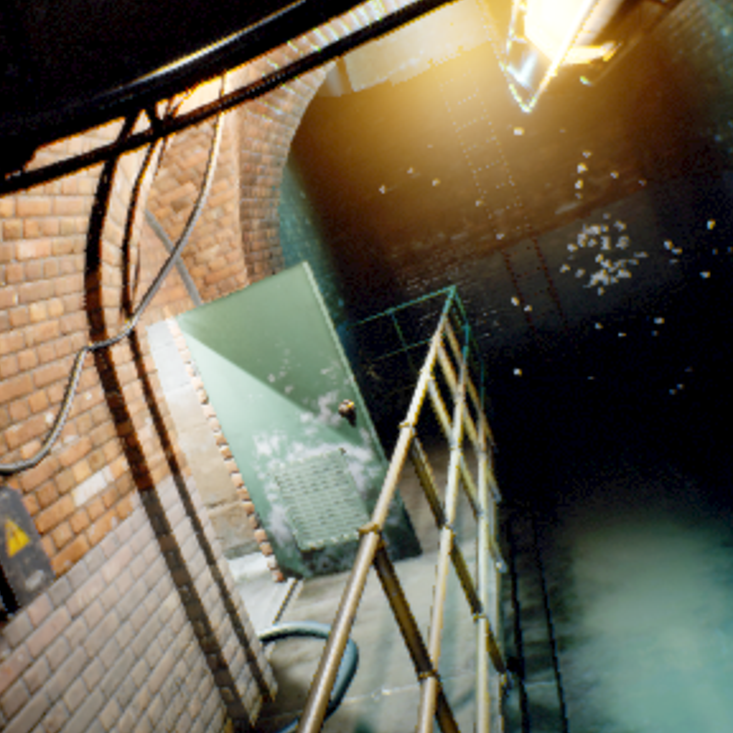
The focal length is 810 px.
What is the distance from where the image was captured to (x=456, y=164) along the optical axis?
38.8 ft

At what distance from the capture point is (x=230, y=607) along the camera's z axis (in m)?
4.29

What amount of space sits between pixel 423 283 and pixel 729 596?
7.10 metres

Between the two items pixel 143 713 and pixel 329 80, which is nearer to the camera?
pixel 143 713

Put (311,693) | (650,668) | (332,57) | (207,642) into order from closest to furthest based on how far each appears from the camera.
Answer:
(311,693) < (332,57) < (207,642) < (650,668)

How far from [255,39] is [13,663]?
2.31m

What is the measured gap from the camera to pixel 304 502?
226 inches

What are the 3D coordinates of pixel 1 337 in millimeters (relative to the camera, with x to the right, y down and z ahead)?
(-1504, -121, 3132)

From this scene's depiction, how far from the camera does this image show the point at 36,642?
292cm

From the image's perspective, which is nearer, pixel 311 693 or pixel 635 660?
pixel 311 693

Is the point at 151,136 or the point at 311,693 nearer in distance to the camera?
the point at 311,693

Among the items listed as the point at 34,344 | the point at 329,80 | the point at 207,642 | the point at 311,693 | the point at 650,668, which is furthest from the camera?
the point at 329,80

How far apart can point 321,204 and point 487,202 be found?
7.63 feet

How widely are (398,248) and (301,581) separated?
7101mm

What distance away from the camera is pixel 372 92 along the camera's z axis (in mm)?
11761

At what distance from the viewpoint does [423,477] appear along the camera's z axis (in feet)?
12.5

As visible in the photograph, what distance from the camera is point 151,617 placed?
3761 millimetres

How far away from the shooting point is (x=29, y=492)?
10.3 ft

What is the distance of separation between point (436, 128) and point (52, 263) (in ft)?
29.6

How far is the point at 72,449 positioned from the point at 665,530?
17.2 ft

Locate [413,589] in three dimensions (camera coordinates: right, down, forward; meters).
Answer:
(0.24, 1.37, 5.15)

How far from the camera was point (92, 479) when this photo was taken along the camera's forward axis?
11.9 feet

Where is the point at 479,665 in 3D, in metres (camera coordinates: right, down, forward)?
(0.44, 1.24, 3.51)
